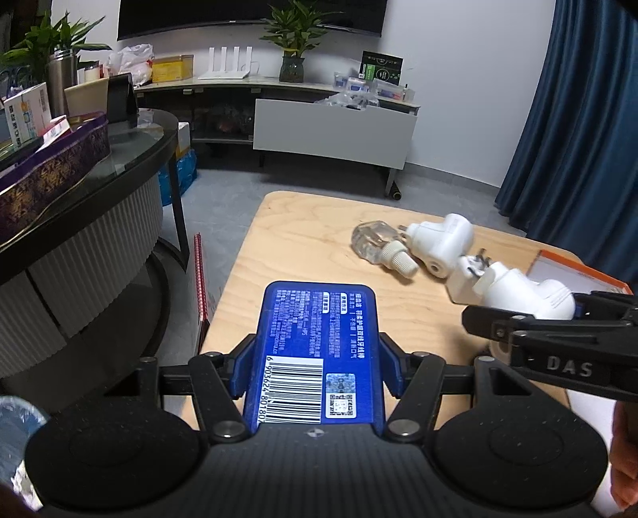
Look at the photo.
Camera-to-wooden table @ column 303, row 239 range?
Approximately 307mm.
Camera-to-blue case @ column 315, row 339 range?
Approximately 123mm.
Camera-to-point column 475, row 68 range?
Approximately 1057mm.
